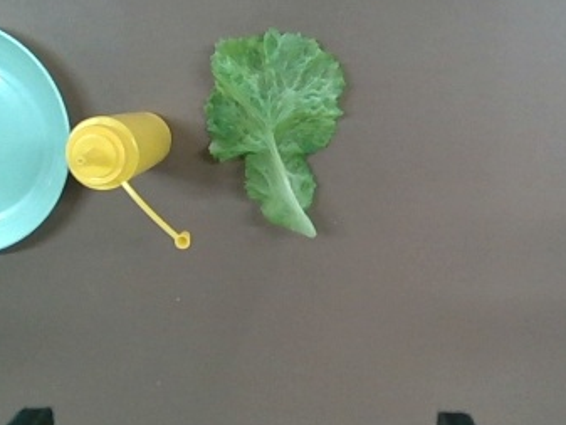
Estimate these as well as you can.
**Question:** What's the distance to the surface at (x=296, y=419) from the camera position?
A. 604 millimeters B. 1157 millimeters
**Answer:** A

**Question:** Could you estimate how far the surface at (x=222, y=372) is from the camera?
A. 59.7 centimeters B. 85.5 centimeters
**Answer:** A

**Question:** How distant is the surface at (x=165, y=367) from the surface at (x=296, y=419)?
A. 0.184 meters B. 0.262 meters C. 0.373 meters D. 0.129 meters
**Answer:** D

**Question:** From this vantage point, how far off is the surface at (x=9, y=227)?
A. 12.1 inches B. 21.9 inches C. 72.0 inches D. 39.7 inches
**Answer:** B

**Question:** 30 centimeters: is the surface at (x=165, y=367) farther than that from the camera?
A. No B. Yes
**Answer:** B

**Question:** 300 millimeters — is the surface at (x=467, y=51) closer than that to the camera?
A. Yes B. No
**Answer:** B

